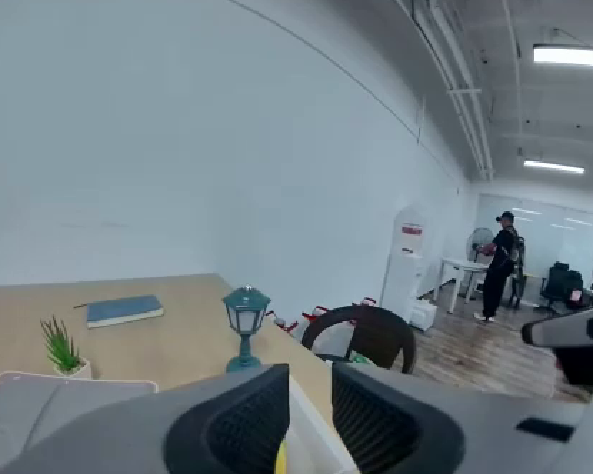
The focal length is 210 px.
- What's the 3D distance the white box at column 310, row 451 to pixel column 333, row 267? Round it. Don't use digits.
- one hundred thirty-five centimetres
- How far does pixel column 140, row 370 sit from pixel column 339, row 356? Round it. Don't use digits.
- one hundred three centimetres
- Which object lies further away from the lens, pixel column 339, row 356 or the white box at column 310, row 451?
- pixel column 339, row 356
- I'd like the distance from the camera to pixel column 400, row 197. Round it. Don't use digits.
- two hundred five centimetres
- What distance separates pixel column 405, row 304 from pixel column 473, row 326? Round it. Don't use digits.
- one hundred forty-one centimetres
